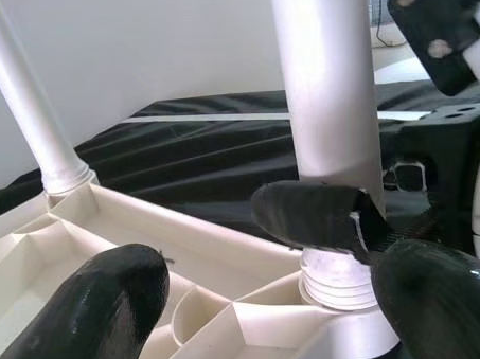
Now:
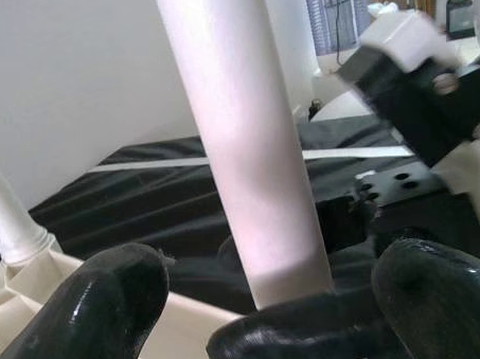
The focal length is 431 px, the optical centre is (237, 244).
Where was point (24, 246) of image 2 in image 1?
[67, 177]
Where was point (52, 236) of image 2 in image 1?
[93, 172]
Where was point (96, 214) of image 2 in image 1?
[131, 159]
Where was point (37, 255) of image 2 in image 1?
[78, 188]
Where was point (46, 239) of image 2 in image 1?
[87, 174]
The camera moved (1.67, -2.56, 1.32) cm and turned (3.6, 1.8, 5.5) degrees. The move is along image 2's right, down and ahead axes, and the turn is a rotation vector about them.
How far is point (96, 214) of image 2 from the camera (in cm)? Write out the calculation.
In image 1: (131, 159)
Lens distortion: small
Corrected for the turn = (131, 159) rotated by (-3.6, -1.8, -5.5) degrees = (111, 197)
Shift in y = 197 - 214 = -17 px
Pixels from centre = 197 - 244 = -47 px
Depth = (focal length × move down - pixels from centre × move ahead) / shift = (431 × (-2.56) - (-47) × 1.32) / (-17) = (-1103.36 - (-62.04)) / (-17) = -1041.32 / (-17) = 61.3 cm
